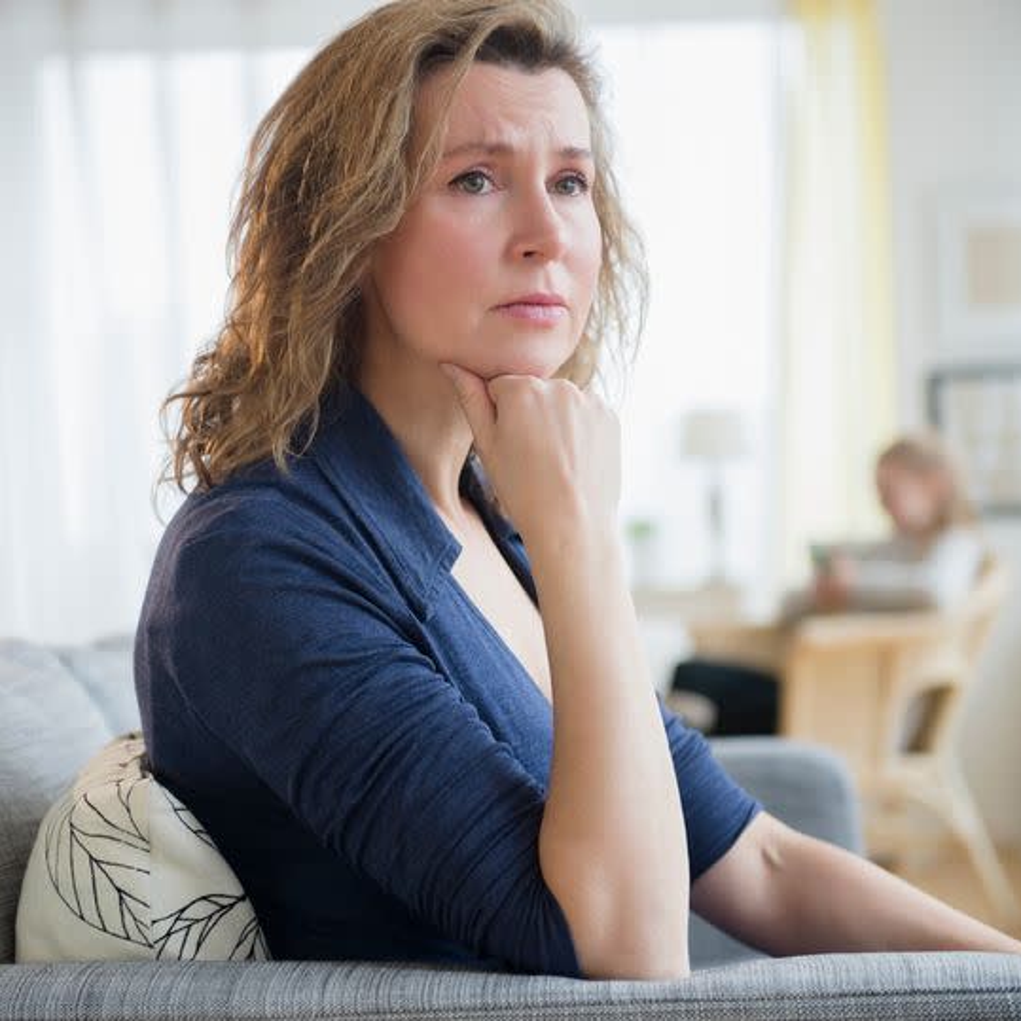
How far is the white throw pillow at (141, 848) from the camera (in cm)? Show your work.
Opposite edges: (15, 949), (268, 950)
True size ≈ 19.2 cm
Size in pixels = √((268 - 15)² + (950 - 949)²) = 253 px
Focal length ≈ 1390 px
Depth = focal length · true size / size in pixels = 1390 · 19.2 / 253 = 105.5 cm
